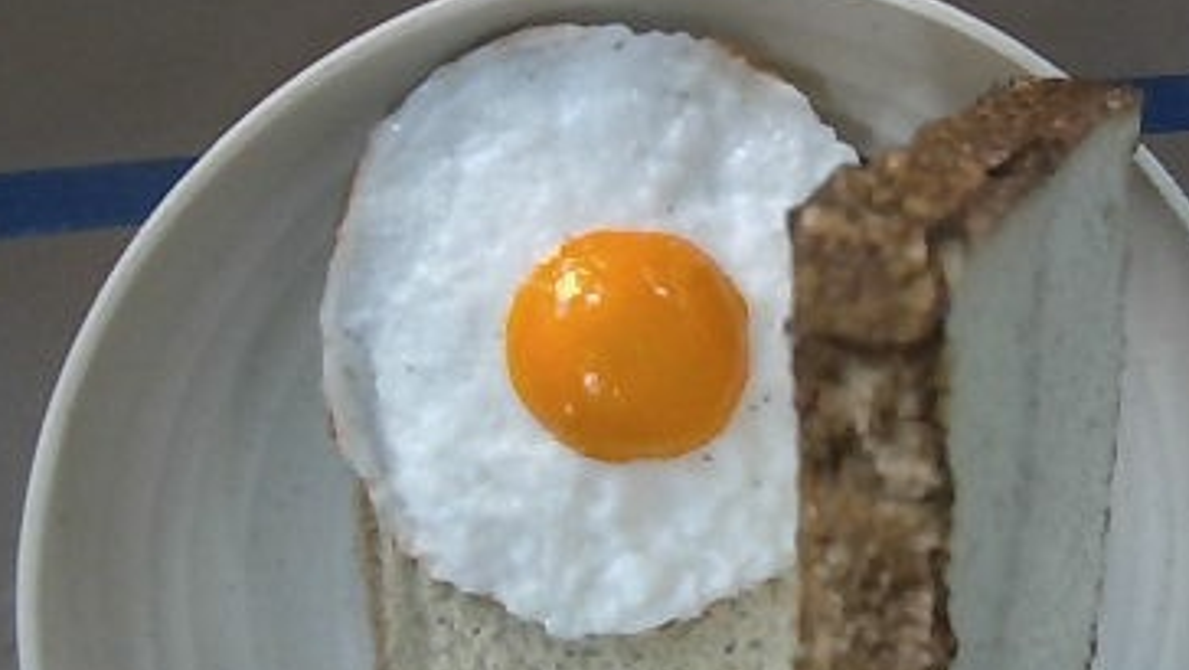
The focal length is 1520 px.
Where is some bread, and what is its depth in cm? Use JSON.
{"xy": [870, 488], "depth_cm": 15.5}
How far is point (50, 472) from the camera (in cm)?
21.1
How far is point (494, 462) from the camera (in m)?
0.223
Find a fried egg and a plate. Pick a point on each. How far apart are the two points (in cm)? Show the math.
Fried egg: pixel (622, 348), depth ≈ 21.9 cm
Plate: pixel (132, 622), depth ≈ 22.7 cm
Offset in the image plane ≈ 8.5 cm
Depth offset = 22.7 - 21.9 = 0.8 cm
Distance = sqrt(offset in the image plane^2 + depth offset^2) = sqrt(8.5^2 + 0.8^2) = 8.5 cm
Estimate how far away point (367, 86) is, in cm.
21.7
